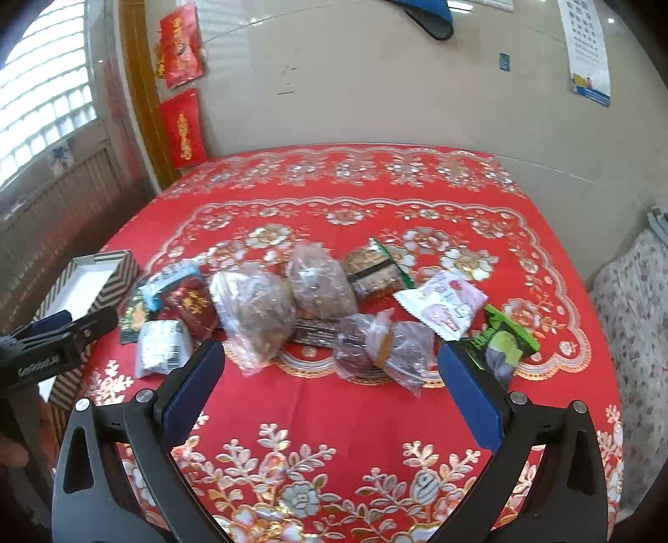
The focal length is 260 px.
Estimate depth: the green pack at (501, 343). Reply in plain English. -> Roughly 15.4 cm from the viewpoint.
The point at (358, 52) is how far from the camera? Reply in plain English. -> It's 43.6 cm away.
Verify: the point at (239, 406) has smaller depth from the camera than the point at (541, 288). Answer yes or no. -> yes
